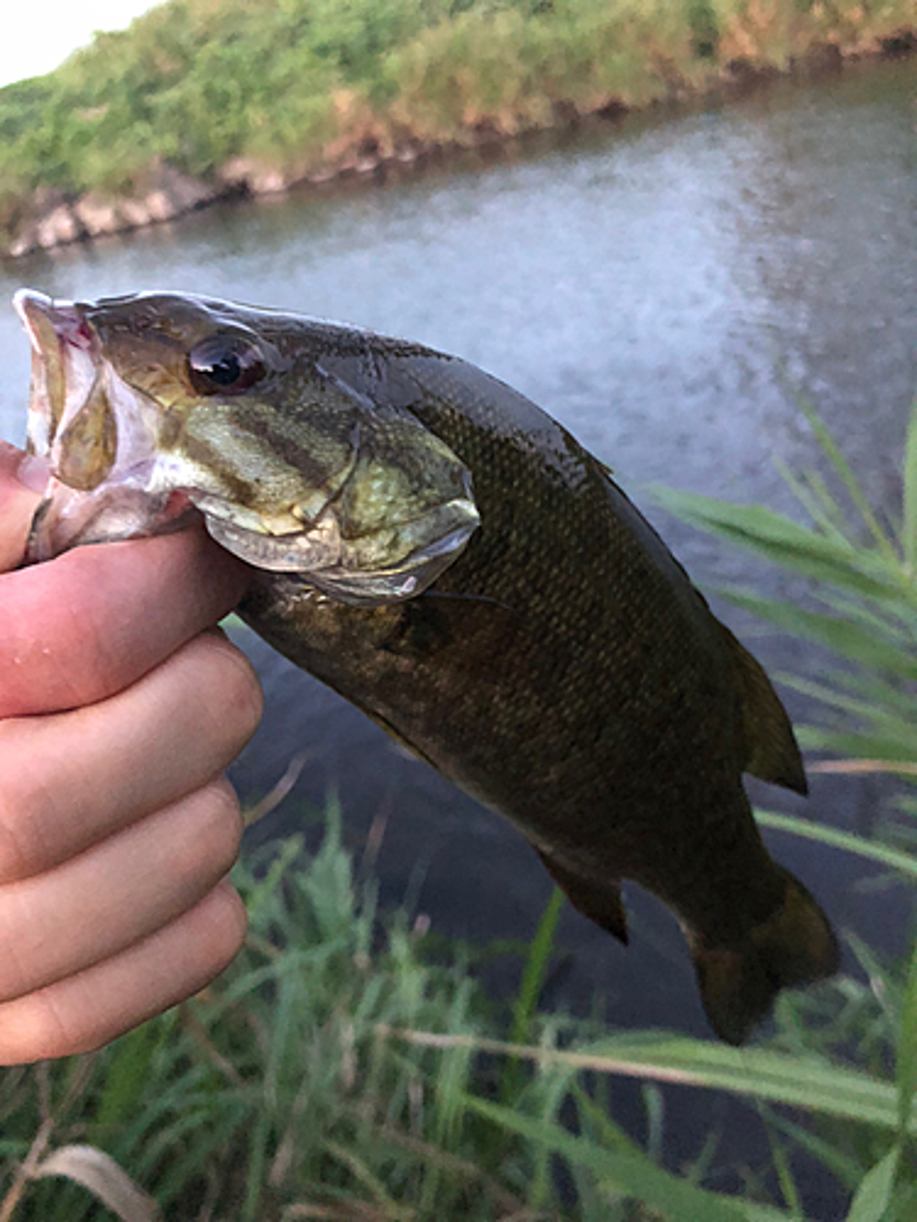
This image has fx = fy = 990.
From where the picture was taken, the green grass blade at (712,1074) is about 40.9 centimetres away.
The estimated depth of the point at (712,949) from the camera is 60.6 centimetres.
In camera coordinates, the point at (174,822) has a depth of 36.1 centimetres.
The distance between the lens and the point at (84,521) is 34.1 centimetres.
In camera coordinates, the point at (37,516) has a depth of 34.6 centimetres.
The Euclidean distance from the point at (174,822) to the green grass blade at (712,1074) measures 24.3 centimetres.
